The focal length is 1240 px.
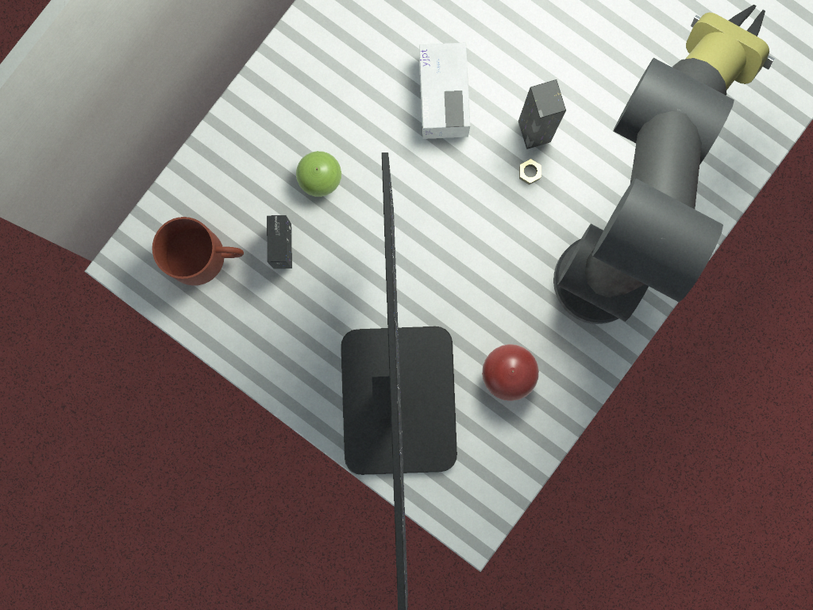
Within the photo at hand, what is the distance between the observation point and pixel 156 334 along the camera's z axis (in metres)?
2.79

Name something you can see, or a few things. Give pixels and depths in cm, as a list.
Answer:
- box (541, 113): 171.8 cm
- mug (190, 251): 190.2 cm

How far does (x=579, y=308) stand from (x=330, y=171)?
0.43m

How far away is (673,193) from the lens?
140.2 centimetres

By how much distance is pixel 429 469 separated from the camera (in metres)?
1.86

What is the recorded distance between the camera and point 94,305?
279.7cm

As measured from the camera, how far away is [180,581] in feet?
8.99

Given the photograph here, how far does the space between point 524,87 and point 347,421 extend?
58.4cm

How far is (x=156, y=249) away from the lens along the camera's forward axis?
5.981 ft

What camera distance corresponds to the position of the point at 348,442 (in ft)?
6.13

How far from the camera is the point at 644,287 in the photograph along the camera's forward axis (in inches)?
68.36

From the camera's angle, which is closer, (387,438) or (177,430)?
(387,438)

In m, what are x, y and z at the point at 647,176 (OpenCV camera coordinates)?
(0.277, -0.147, 1.424)

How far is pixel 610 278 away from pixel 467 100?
1.376 feet

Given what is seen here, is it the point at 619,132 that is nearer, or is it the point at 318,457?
the point at 619,132

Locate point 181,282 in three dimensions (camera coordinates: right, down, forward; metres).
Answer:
(-0.342, -0.034, 1.884)

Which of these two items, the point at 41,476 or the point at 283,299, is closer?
the point at 283,299

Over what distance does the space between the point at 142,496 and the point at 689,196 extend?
1.72m
